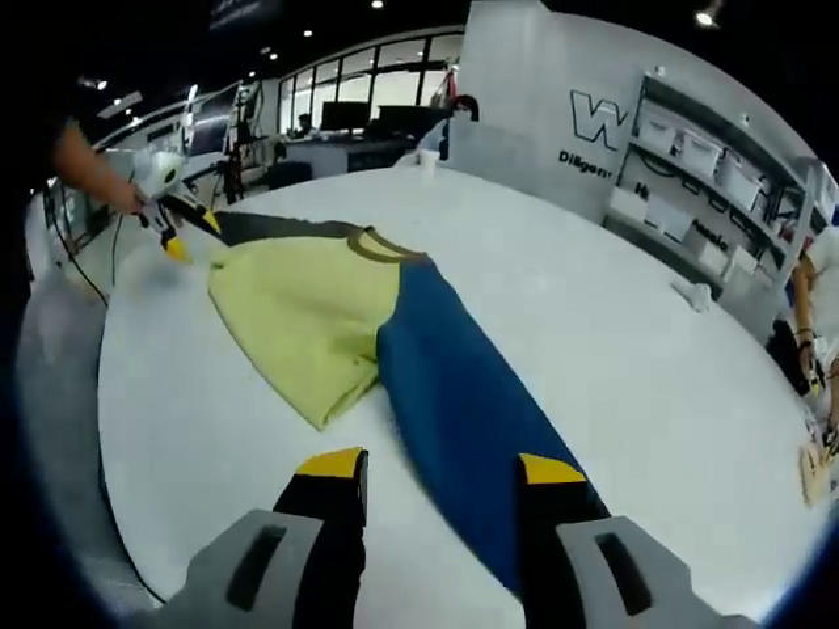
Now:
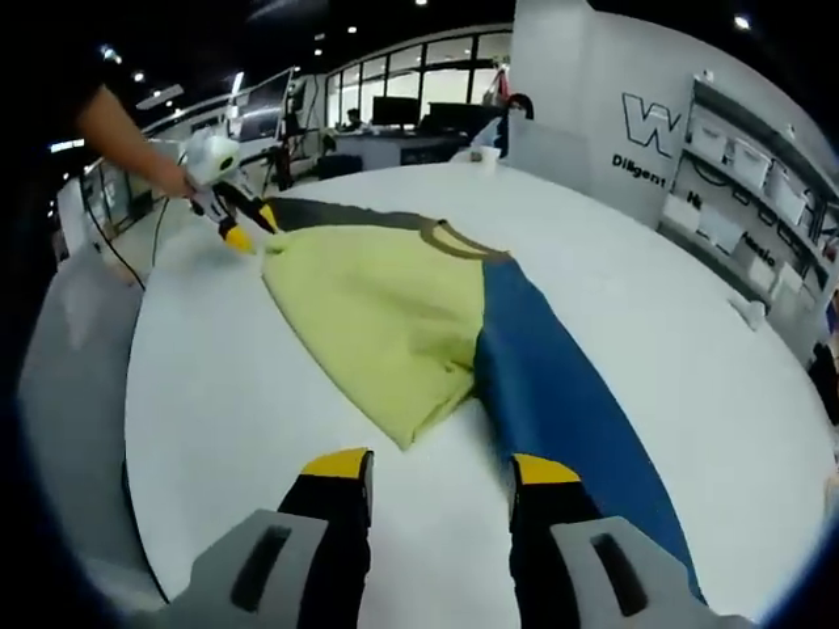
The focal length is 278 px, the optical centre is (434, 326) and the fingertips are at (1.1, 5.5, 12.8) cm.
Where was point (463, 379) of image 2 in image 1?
[368, 370]
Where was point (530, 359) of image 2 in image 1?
[437, 351]
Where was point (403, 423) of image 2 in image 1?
[319, 410]
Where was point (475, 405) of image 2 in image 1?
[379, 392]
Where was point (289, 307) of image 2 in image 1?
[229, 317]
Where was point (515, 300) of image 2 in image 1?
[427, 299]
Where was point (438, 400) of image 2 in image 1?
[346, 388]
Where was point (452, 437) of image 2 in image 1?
[361, 420]
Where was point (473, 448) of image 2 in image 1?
[380, 430]
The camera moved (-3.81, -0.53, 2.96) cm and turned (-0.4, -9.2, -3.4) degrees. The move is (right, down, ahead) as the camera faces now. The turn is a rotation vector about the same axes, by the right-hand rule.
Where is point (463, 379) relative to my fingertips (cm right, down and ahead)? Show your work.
Same point in image 1: (368, 370)
Lens distortion: small
With the camera's turn undone = (368, 370) rotated by (0.4, 9.2, 3.4) degrees = (411, 364)
Disparity in x = 411 - 463 = -52 px
Pixels from centre = 411 - 434 = -23 px
Depth = (focal length * move right - pixels from centre * move ahead) / disparity = (278 * (-3.81) - (-23) * 2.96) / (-52) = (-1059.18 - (-68.08)) / (-52) = -991.1 / (-52) = 19.1 cm
Right of the camera = (x - centre x) * depth / focal length = (463 - 434) * 19.1 / 278 = 2.0 cm
Down from the camera = (y - centre y) * depth / focal length = (379 - 326) * 19.1 / 278 = 3.6 cm
Offset = (right, down, depth) - fingertips = (2.0, 3.6, 19.1) - (1.1, 5.5, 12.8) = (0.9, -1.9, 6.3) cm
Would the fingertips close on that exact spot? no
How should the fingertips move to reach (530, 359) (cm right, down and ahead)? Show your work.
Same point in image 1: (437, 351)
Lens distortion: too large to triangulate
Depth ≈ 21.8 cm
Right of the camera ≈ 7.9 cm
Down from the camera ≈ 2.7 cm
Offset = (right, down, depth) - fingertips = (7.9, 2.7, 21.8) - (1.1, 5.5, 12.8) = (6.8, -2.8, 9.0) cm
Would the fingertips close on that exact spot? no
